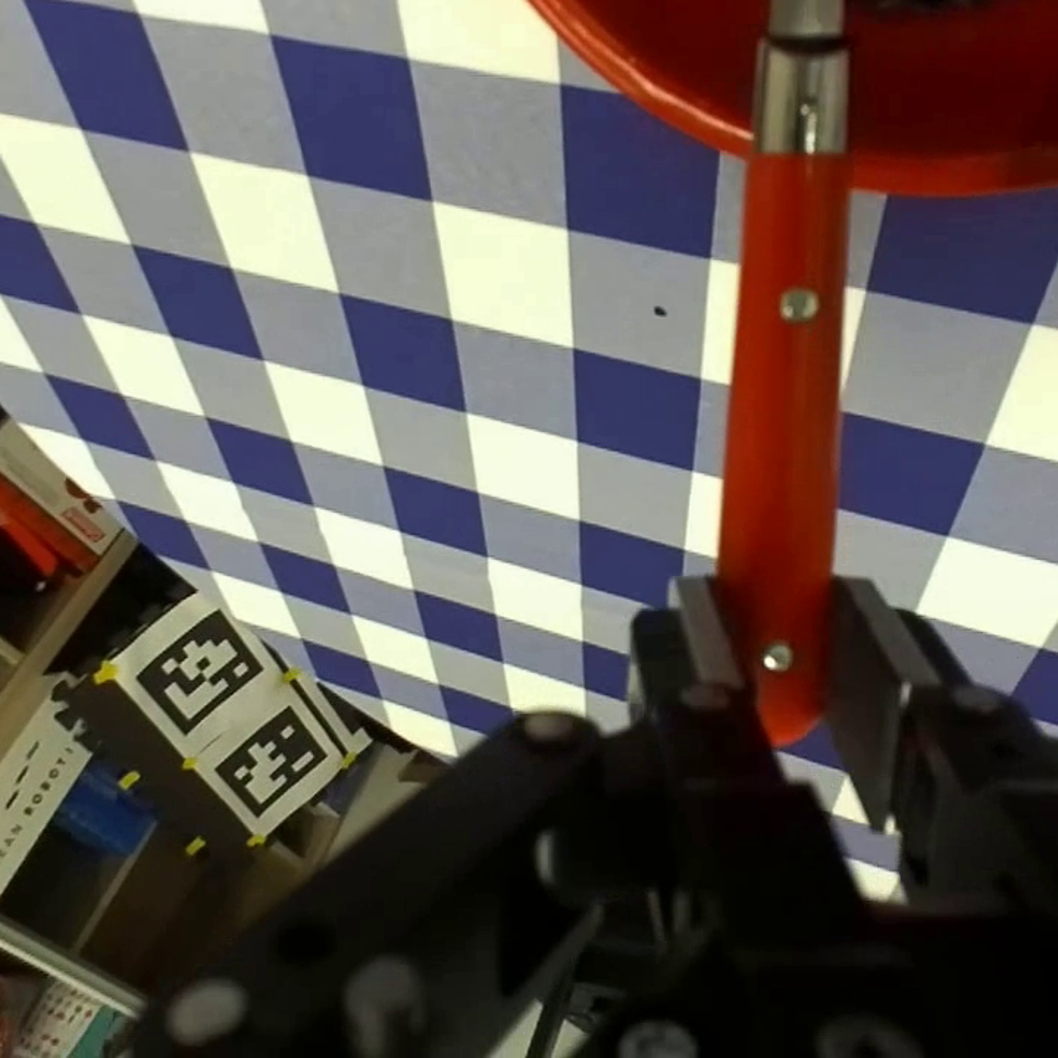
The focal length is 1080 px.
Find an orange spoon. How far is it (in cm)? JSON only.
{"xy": [789, 382], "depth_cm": 15.4}
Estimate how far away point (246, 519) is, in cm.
50.5
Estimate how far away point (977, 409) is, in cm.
29.3
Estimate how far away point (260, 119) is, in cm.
30.8
